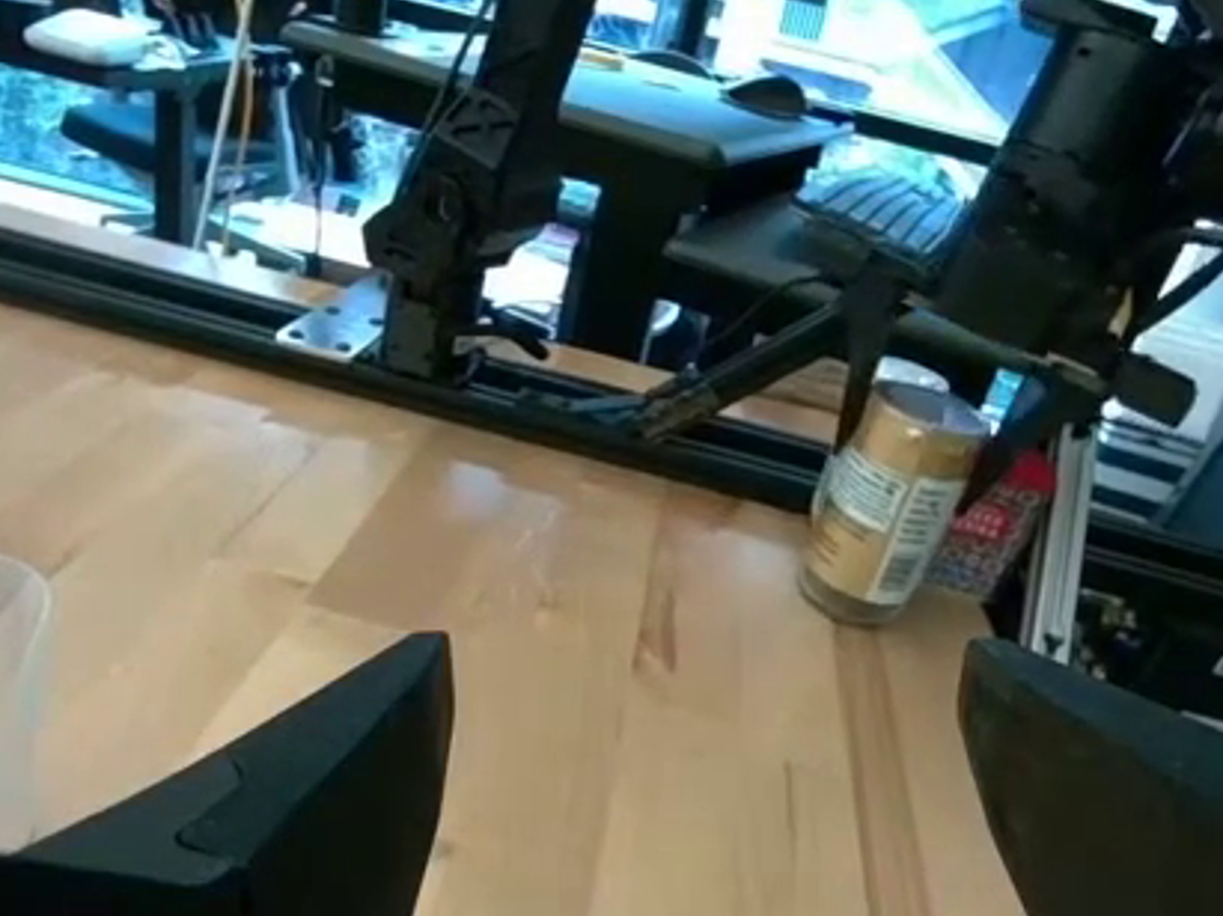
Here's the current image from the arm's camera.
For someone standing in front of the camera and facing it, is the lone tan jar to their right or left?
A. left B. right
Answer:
A
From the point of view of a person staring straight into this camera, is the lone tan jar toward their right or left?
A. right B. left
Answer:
B
